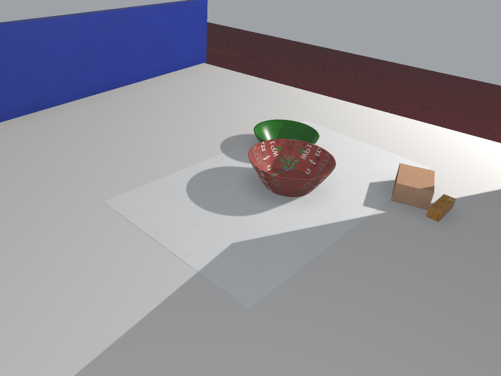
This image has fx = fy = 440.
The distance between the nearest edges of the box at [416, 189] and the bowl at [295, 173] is 0.109m.
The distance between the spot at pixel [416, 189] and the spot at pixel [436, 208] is 0.046m.
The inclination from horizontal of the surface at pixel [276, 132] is 52°.
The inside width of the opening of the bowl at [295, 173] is 0.155m.
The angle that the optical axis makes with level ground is 31°.
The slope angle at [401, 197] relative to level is 90°.
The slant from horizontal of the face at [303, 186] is 60°.
